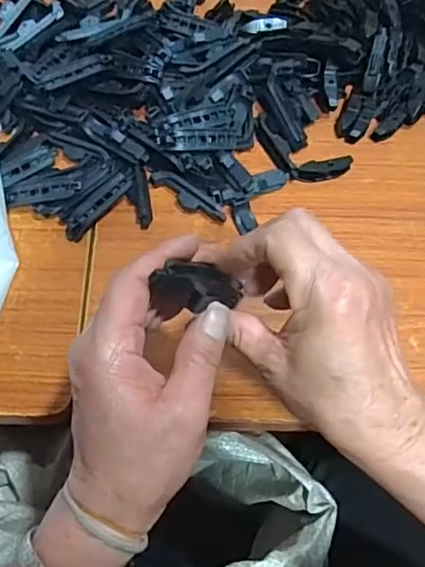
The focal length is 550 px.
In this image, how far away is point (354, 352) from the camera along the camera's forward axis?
0.261m

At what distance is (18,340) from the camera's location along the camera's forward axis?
1.408ft

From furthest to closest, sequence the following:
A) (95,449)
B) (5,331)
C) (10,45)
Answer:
(10,45) → (5,331) → (95,449)

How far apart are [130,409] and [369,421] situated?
11.2 centimetres

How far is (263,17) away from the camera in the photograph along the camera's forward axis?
0.574m

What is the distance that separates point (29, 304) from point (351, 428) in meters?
0.281

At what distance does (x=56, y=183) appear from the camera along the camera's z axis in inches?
18.39

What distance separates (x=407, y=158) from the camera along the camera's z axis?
52.1 centimetres

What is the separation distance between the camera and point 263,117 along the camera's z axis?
519 mm

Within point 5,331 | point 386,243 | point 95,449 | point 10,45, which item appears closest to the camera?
point 95,449

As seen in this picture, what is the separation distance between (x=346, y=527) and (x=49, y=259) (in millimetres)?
349

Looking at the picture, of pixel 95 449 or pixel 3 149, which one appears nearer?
pixel 95 449

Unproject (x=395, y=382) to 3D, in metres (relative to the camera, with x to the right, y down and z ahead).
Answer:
(0.089, 0.048, 0.273)

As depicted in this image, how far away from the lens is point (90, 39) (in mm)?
527

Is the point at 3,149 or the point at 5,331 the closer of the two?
the point at 5,331

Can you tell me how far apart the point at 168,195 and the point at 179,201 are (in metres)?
0.015

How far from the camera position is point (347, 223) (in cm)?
48.5

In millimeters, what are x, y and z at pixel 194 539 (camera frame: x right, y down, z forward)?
(-22, 302, 655)

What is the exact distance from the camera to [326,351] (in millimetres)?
262

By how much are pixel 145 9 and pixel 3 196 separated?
0.837 feet

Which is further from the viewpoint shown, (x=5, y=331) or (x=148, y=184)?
(x=148, y=184)

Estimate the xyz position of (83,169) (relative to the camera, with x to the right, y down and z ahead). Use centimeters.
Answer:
(-11.1, -9.9, 47.3)

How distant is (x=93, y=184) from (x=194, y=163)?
3.49 inches
